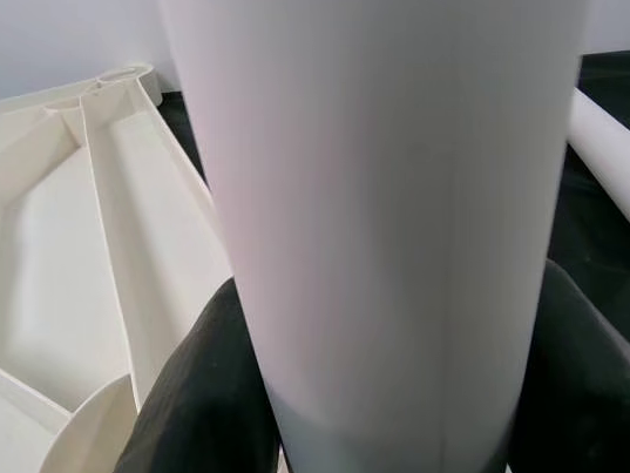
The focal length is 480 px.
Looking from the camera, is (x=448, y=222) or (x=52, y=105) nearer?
(x=448, y=222)

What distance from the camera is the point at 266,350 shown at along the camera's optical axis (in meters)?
0.06

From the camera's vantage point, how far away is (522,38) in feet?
0.13

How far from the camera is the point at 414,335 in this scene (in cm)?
5.1

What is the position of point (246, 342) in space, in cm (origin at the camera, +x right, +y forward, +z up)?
(-0.9, 6.4, -1.4)

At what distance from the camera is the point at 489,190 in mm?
47

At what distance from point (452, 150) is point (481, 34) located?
0.01 metres

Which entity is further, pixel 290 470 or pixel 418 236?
pixel 290 470

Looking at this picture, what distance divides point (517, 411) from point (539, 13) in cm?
4.9

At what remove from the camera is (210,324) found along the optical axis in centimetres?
6.8

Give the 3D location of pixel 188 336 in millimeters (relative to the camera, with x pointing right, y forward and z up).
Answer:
(-18, 70, -14)

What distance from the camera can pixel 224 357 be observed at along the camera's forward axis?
6.2 cm

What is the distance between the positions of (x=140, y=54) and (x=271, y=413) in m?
0.46

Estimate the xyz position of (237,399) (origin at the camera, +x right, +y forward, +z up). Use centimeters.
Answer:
(-0.9, 5.9, -2.0)

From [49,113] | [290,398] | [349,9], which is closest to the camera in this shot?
[349,9]

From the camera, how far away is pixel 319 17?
0.123ft

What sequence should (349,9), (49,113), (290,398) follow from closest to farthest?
(349,9), (290,398), (49,113)

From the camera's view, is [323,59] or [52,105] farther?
[52,105]

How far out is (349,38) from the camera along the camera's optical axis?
0.126ft

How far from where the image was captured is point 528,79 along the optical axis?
0.04 m
